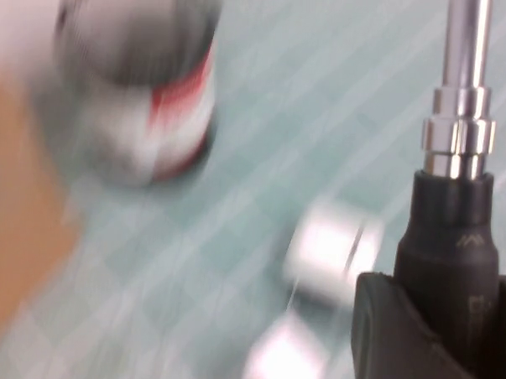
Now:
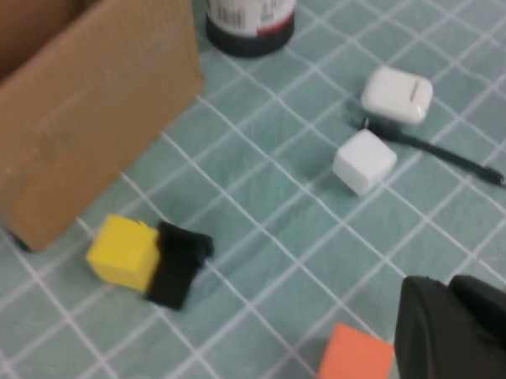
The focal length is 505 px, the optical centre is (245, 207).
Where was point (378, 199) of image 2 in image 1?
out of view
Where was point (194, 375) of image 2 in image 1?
out of view
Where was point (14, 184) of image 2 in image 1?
out of view
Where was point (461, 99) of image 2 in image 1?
hidden
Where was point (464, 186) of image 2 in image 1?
out of view
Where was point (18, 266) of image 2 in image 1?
out of view
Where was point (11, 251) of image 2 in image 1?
out of view
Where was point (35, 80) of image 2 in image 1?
out of view
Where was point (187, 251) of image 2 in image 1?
out of view
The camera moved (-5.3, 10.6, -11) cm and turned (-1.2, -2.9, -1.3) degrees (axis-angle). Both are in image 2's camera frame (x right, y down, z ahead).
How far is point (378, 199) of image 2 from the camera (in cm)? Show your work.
In image 1: out of view, so can't triangulate
Depth ≈ 40.8 cm
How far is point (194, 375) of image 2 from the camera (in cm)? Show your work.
In image 1: out of view, so can't triangulate
Depth ≈ 35.3 cm
